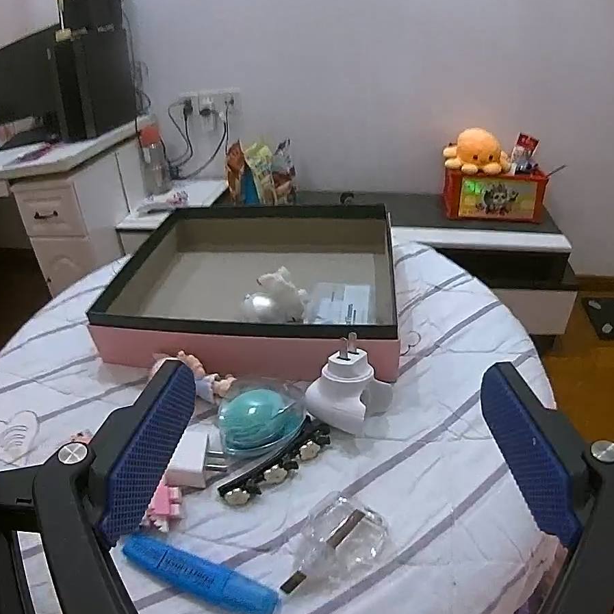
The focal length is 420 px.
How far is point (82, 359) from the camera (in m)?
0.360
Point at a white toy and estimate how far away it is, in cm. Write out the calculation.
Position in the image: (280, 304)
Edge pixels: (249, 293), (308, 296)
Span in pixels = √((308 − 249)² + (296 − 293)²) = 59 px
Real span ≈ 5.5 cm
Distance from the camera = focal length × real span ÷ span in pixels = 420 × 5.5 ÷ 59 = 39.2 cm
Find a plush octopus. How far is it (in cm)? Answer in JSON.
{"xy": [478, 152], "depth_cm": 121.7}
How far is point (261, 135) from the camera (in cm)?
148.9
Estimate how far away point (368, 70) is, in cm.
133.2
